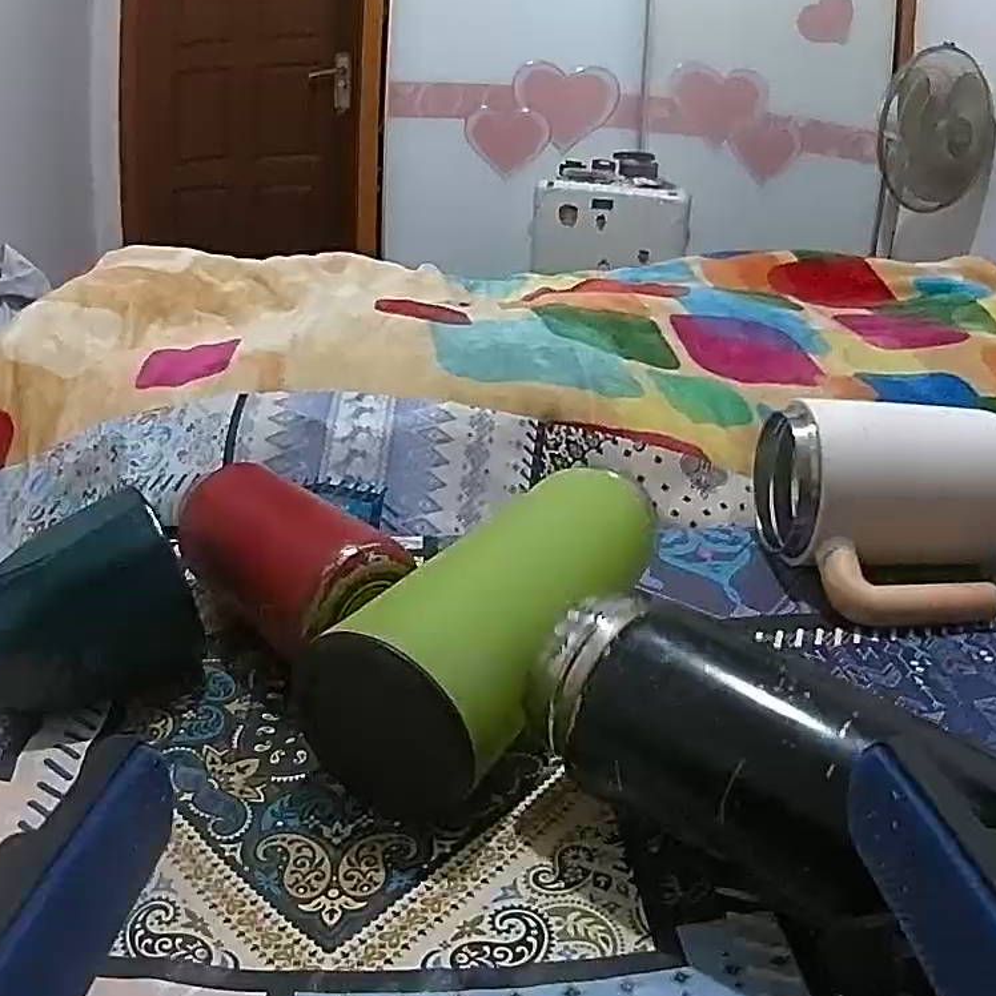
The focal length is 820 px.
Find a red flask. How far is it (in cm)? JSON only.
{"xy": [284, 558], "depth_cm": 28.8}
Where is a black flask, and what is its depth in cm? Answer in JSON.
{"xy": [725, 731], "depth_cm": 19.3}
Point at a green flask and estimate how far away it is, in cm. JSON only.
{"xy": [470, 637], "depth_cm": 23.5}
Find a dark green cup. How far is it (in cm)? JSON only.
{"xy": [71, 613], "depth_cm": 25.3}
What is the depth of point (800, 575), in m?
0.388
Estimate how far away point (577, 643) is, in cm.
22.2
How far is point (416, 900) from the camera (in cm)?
21.0
